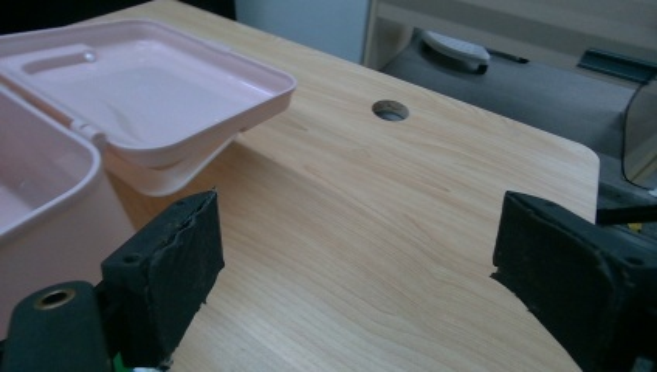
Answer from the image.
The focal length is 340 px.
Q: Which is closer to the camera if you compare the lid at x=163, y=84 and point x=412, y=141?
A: lid at x=163, y=84
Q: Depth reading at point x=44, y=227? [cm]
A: 15.2
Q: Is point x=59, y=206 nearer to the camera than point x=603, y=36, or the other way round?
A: point x=59, y=206
